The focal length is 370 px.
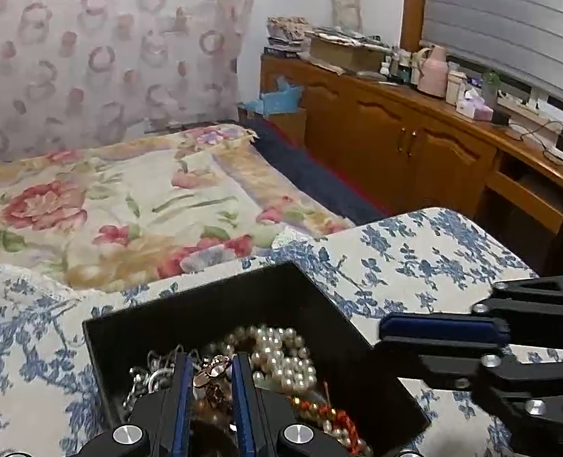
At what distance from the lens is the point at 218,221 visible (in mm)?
861

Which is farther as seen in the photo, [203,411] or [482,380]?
[203,411]

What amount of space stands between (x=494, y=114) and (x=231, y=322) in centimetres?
160.5

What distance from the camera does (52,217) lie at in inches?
32.02

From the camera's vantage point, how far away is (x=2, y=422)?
0.482 ft

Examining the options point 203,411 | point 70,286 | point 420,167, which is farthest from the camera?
point 420,167

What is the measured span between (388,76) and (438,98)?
27.9 cm

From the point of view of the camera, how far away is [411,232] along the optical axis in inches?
14.94

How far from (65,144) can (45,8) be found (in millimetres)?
778

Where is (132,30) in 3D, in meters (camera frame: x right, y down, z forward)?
(-0.720, -1.073, 1.612)

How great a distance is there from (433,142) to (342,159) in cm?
54.2

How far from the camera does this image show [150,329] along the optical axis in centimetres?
18.4

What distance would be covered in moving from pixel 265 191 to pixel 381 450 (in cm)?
89.3

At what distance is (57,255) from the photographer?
0.673 m

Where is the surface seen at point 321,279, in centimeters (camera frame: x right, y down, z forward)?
(3.3, 4.1, 29.9)

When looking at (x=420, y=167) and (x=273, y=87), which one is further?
(x=273, y=87)

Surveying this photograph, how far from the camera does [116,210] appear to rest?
0.869m

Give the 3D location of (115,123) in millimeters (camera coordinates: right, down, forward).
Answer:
(-886, -605, 1823)

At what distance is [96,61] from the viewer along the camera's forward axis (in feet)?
5.216

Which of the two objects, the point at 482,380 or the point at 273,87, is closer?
the point at 482,380

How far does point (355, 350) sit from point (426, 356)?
0.060 metres

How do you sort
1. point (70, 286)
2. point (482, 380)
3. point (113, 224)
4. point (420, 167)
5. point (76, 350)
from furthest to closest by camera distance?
point (420, 167)
point (113, 224)
point (70, 286)
point (76, 350)
point (482, 380)

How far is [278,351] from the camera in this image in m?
0.210
